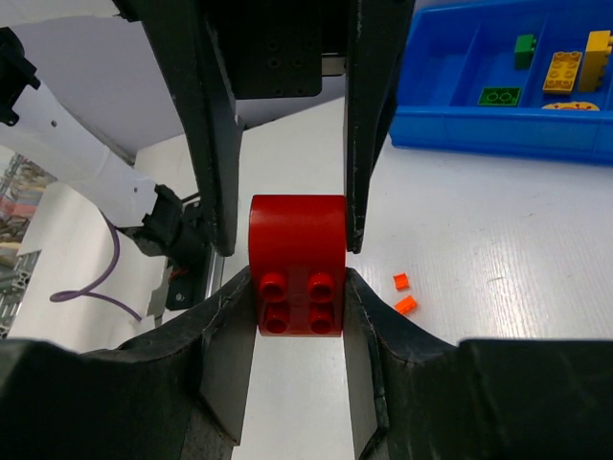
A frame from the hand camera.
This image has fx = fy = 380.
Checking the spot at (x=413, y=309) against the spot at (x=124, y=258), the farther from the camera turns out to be the spot at (x=124, y=258).
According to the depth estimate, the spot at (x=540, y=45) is 495 mm from the camera.
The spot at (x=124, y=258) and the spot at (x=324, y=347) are 463 mm apart.
